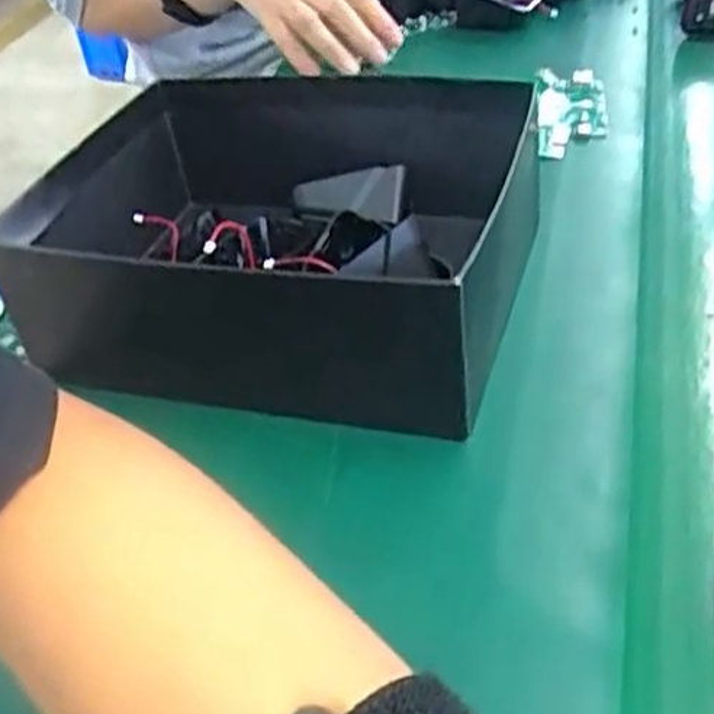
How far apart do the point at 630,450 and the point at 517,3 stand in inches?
20.28

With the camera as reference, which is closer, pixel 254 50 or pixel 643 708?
pixel 643 708

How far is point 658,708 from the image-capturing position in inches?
11.73

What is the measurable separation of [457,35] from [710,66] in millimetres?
206

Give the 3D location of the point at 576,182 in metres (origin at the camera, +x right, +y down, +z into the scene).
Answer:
(0.138, -0.110, 0.562)

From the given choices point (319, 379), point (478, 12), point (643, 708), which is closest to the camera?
point (643, 708)

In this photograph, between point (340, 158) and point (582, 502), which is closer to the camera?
point (582, 502)

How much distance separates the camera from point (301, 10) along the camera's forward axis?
684 mm

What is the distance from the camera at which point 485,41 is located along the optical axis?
29.18 inches

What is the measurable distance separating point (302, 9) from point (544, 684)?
0.544 meters

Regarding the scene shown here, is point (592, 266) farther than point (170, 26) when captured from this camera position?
No

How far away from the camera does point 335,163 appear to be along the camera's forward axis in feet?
1.625

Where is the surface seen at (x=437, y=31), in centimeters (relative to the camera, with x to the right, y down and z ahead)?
(7.1, -28.7, 78.9)

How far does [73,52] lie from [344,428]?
2620 millimetres

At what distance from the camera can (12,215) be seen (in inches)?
16.77

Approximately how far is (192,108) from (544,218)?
0.219 metres

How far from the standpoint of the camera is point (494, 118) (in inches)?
19.25

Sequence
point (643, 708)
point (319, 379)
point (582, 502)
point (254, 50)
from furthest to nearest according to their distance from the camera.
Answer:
point (254, 50), point (319, 379), point (582, 502), point (643, 708)

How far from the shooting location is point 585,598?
332 mm

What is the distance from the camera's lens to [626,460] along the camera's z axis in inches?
14.71

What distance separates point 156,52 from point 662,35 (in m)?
0.493

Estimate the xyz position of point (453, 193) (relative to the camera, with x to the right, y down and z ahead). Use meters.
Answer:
(0.056, -0.095, 0.522)

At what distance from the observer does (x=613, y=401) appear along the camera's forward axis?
1.313ft
